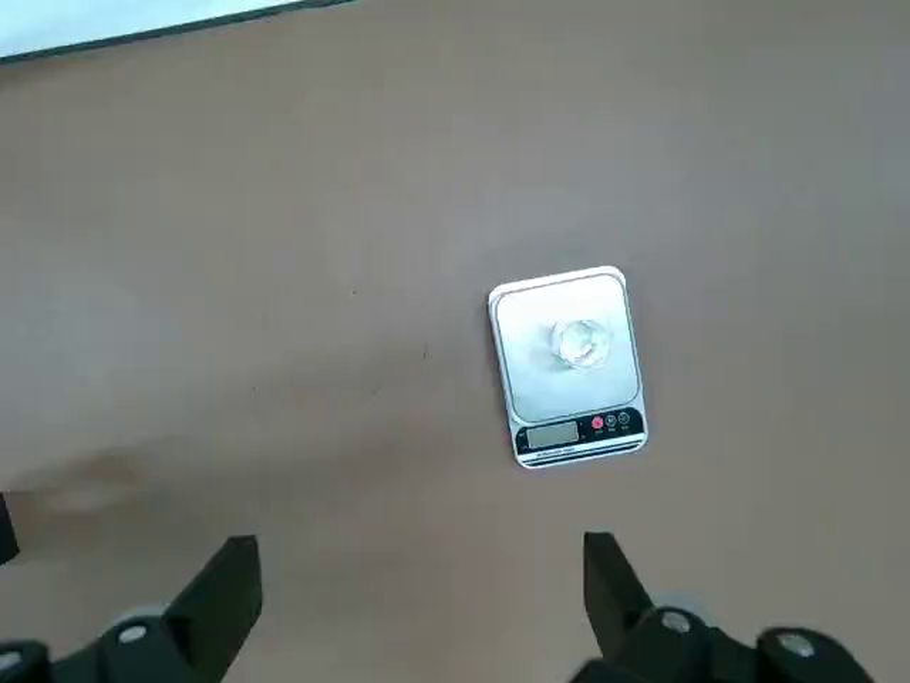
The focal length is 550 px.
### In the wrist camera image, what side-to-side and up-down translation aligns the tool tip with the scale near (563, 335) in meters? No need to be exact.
Slide 0.12 meters to the right and 0.02 meters up.

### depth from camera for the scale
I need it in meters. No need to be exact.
Its depth is about 0.57 meters.

